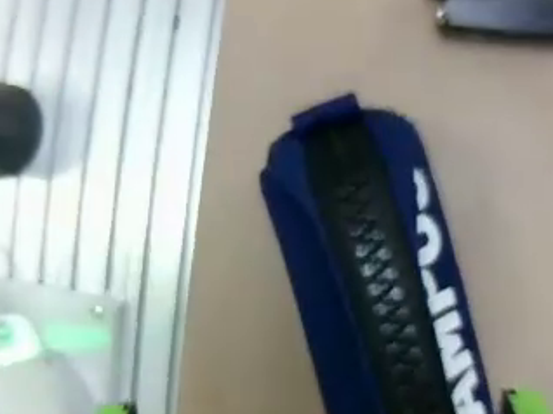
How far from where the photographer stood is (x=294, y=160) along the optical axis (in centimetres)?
26.0

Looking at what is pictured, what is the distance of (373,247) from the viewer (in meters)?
0.23

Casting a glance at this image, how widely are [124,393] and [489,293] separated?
11.79 inches

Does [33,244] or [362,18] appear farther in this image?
[33,244]

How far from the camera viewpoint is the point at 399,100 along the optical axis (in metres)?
0.32

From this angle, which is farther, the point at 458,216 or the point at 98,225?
the point at 98,225

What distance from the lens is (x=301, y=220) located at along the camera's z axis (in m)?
0.26

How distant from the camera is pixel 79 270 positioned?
0.48 m

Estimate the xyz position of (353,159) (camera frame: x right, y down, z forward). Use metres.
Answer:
(0.029, -0.018, 0.240)

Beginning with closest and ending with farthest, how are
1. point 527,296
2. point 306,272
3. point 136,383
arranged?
point 306,272
point 527,296
point 136,383

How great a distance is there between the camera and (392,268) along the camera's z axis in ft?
0.74

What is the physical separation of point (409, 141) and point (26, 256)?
355 millimetres

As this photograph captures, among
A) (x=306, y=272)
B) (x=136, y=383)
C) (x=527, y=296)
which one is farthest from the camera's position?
(x=136, y=383)

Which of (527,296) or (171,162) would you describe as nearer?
(527,296)

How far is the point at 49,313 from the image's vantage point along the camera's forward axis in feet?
1.58

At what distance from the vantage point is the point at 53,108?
49.6 cm

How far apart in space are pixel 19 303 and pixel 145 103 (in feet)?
0.63

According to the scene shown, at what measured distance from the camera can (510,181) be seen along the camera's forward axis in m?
0.30

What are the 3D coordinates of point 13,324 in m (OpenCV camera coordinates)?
(-0.213, 0.092, 0.474)

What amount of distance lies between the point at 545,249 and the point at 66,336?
1.180 feet

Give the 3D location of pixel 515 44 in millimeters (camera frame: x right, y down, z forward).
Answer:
(123, -86, 306)

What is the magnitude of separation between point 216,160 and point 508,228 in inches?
6.06

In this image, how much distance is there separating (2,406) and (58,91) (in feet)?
0.83
